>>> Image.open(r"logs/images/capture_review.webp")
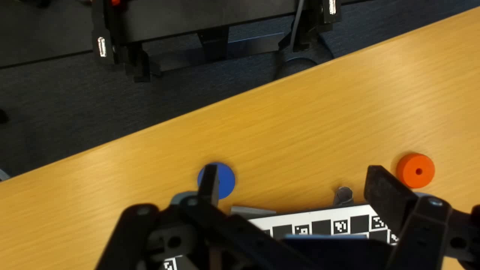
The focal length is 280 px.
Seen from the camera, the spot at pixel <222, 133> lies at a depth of 28 cm.
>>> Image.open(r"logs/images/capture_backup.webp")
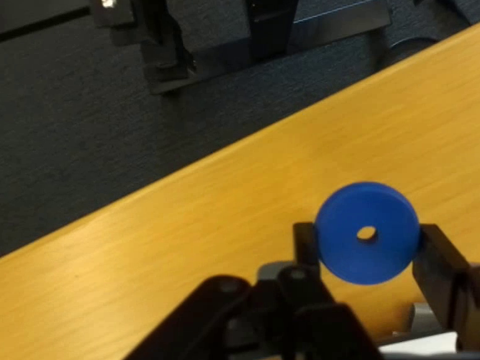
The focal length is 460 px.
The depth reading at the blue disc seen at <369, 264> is 16 cm.
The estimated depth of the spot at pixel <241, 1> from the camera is 115 cm.
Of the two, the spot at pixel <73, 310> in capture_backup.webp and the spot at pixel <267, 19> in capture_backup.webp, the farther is the spot at pixel <267, 19> in capture_backup.webp.
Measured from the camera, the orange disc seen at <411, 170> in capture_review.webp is 29 cm away.
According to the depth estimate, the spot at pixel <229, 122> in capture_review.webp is 28 cm from the camera.
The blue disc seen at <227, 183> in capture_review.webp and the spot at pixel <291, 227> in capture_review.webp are 8 cm apart.
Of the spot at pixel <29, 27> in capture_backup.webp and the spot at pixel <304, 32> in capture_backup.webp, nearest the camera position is the spot at pixel <29, 27> in capture_backup.webp.
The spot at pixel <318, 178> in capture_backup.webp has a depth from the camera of 20 cm.
